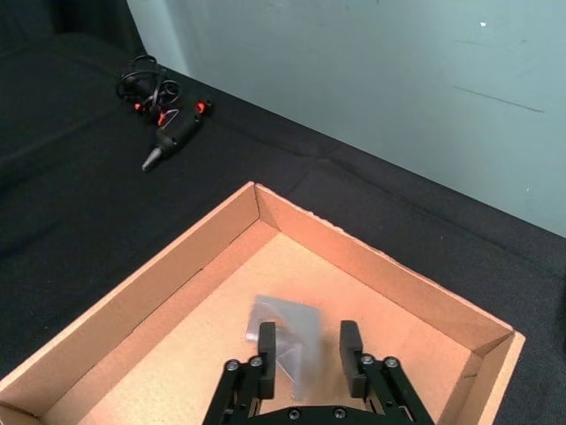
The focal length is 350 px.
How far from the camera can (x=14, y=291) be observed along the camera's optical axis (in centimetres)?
26.2

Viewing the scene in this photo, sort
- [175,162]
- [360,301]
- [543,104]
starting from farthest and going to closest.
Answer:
[543,104], [175,162], [360,301]

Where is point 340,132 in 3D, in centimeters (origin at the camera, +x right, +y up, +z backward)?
(12.4, 17.2, -73.9)

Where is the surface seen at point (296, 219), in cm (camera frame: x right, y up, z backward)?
(1.1, -0.4, -26.1)

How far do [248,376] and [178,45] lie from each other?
998 mm

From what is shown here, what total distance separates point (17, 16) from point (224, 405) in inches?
30.16

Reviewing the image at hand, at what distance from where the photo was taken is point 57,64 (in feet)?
1.700

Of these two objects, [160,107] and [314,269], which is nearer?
[314,269]

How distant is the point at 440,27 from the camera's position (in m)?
0.481

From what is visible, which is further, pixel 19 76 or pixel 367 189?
pixel 19 76

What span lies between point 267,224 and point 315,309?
8.6 cm

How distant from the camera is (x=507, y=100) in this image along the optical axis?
0.482m

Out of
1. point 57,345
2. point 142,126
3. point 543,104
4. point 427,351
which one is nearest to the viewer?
point 57,345

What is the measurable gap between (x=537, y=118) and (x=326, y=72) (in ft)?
1.160

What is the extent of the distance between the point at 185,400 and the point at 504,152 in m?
0.554

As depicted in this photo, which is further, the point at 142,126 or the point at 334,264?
the point at 142,126

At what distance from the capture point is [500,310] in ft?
0.773

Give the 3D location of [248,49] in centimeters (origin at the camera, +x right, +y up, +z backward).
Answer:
(-7.4, 36.3, -76.7)

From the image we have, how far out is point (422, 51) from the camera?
519 mm

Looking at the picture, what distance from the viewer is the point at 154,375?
0.215 m

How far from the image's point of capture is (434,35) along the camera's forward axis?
0.494 m

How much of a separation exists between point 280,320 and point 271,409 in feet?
0.166

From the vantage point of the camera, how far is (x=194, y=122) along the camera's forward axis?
1.235 ft
